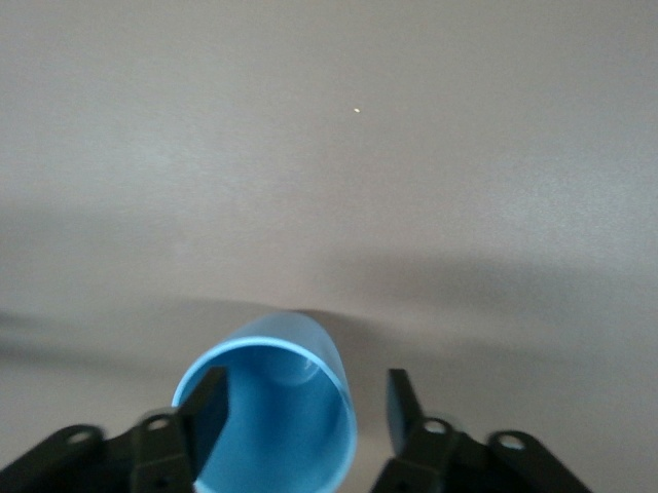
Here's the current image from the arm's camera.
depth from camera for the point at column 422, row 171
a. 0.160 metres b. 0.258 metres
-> b
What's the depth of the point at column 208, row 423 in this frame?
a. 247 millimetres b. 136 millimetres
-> b
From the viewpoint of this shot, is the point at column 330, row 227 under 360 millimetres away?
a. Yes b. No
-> a
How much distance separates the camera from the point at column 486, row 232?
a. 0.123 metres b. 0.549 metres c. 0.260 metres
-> c
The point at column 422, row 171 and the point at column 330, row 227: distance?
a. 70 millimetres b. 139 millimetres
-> a
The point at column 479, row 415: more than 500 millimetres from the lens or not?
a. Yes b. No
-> b
